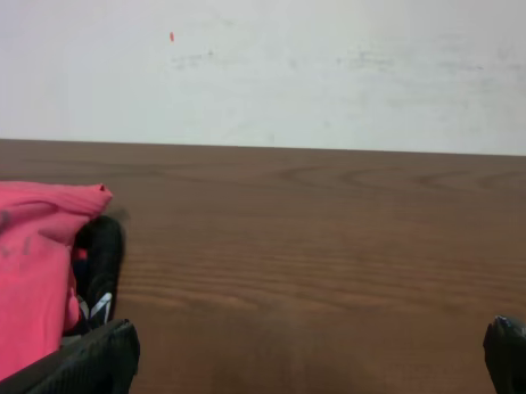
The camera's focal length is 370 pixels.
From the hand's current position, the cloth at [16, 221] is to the left.
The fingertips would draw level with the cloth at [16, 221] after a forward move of 0.185 meters.
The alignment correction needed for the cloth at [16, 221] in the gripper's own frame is 0.236 meters left and 0.067 meters down.
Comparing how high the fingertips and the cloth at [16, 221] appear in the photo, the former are lower.
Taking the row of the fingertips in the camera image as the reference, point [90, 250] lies above it.
